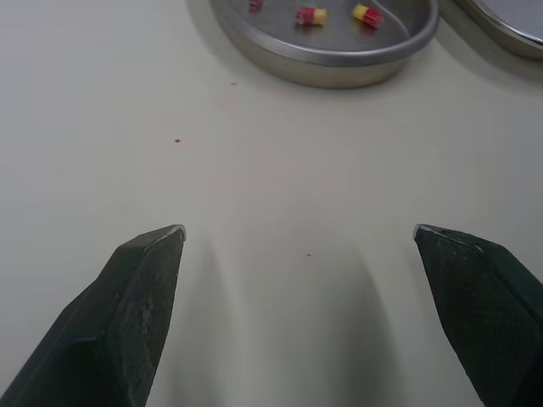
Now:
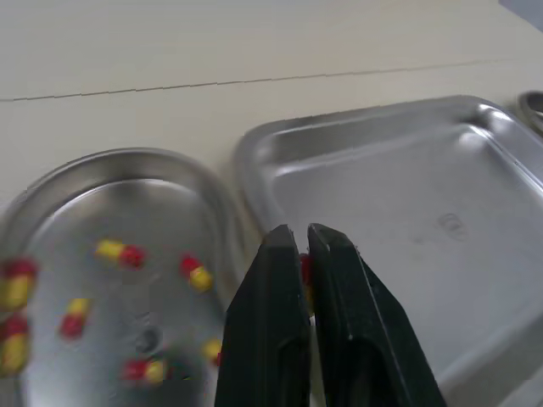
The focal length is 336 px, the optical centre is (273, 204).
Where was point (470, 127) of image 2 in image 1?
out of view
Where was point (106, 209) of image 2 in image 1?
out of view
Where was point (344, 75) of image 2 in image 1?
out of view
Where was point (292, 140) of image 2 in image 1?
out of view
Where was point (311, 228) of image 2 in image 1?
on the gripper
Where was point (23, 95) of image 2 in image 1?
out of view
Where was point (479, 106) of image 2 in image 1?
out of view
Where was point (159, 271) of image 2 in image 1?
out of view
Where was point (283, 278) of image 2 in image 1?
on the gripper
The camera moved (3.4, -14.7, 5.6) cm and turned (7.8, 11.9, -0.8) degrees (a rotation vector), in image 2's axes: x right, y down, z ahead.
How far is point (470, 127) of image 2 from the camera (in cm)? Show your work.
Match in image 1: out of view, so can't triangulate
Estimated depth ≈ 33.6 cm
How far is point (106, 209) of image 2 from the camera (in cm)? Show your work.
Match in image 1: out of view, so can't triangulate
Estimated depth ≈ 18.4 cm
